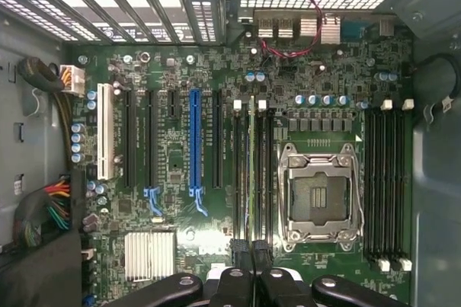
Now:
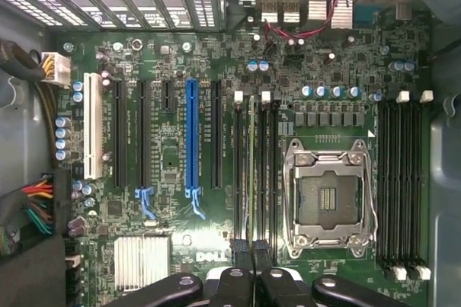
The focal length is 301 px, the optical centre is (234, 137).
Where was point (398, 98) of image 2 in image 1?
[382, 106]
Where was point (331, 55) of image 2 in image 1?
[322, 67]
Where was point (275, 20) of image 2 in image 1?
[270, 35]
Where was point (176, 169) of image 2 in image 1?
[180, 170]
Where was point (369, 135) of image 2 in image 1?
[357, 139]
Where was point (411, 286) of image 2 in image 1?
[395, 277]
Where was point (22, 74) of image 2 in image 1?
[45, 86]
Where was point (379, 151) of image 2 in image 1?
[366, 154]
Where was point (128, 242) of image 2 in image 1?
[137, 237]
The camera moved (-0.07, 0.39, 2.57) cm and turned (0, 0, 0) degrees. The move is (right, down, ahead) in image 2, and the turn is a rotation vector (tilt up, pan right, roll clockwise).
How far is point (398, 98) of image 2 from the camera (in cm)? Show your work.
Same point in image 1: (382, 106)
Lens distortion: small
Corrected for the turn = (382, 106) rotated by (0, 0, 0) degrees = (382, 106)
Parallax in x = 382 − 398 = -16 px
Pixels from centre = 382 − 234 = 148 px
Depth = (focal length × move right − pixels from centre × move ahead) ÷ parallax = (301 × (-0.07) − 148 × 2.57) ÷ (-16) = (-21.07 − 380.36) ÷ (-16) = -401.43 ÷ (-16) = 25.1 cm
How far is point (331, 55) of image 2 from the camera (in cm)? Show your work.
Same point in image 1: (322, 67)
Lens distortion: small
Corrected for the turn = (322, 67) rotated by (0, 0, 0) degrees = (322, 67)
Parallax in y = 67 − 55 = 12 px
Pixels from centre = 67 − 137 = -70 px
Depth = (focal length × move down − pixels from centre × move ahead) ÷ parallax = (301 × 0.39 − (-70) × 2.57) ÷ 12 = (117.39 − (-179.9)) ÷ 12 = 297.29 ÷ 12 = 24.8 cm
